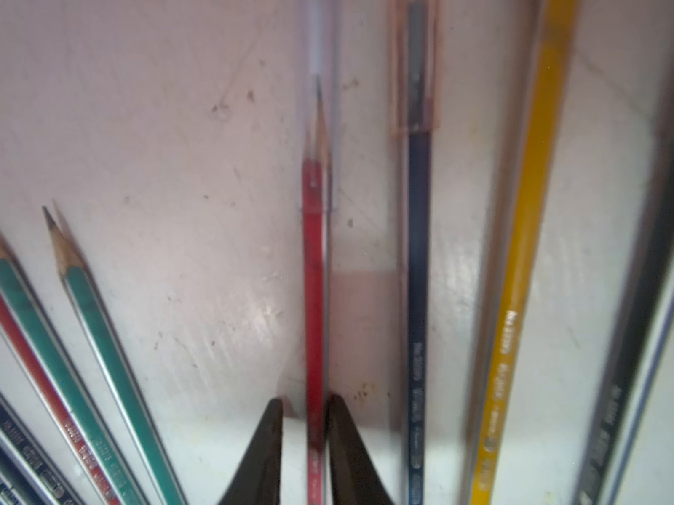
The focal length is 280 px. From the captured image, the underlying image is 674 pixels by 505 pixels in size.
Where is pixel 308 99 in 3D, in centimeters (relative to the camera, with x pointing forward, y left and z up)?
(6.9, 0.8, 3.5)

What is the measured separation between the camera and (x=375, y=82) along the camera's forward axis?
0.222 feet

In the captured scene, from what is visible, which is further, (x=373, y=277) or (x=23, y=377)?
(x=23, y=377)

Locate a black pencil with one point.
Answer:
[661,261]

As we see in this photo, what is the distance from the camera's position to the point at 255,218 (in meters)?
0.079

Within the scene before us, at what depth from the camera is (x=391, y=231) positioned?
7.8 centimetres

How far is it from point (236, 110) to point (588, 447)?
0.137 m

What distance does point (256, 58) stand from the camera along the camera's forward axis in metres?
0.067

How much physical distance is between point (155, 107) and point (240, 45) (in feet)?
0.091

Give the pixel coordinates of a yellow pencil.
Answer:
[530, 219]

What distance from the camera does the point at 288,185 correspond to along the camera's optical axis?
2.99 inches

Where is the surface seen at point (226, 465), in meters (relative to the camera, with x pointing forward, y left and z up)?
(0.111, 0.046, -0.081)

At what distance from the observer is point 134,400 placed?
102mm

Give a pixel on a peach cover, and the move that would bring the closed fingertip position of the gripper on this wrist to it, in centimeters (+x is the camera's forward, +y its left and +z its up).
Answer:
(414, 66), offset (-2.8, -2.7, 9.0)

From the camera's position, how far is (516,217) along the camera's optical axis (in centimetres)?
7.4

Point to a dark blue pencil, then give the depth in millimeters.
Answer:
(418, 261), 78 millimeters

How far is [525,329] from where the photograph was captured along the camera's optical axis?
8.4 cm

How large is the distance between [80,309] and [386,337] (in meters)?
0.105

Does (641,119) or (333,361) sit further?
(333,361)

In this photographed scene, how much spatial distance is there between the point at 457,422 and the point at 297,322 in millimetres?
60

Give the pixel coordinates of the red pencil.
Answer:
(313, 285)

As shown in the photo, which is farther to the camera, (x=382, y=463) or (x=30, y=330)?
(x=30, y=330)
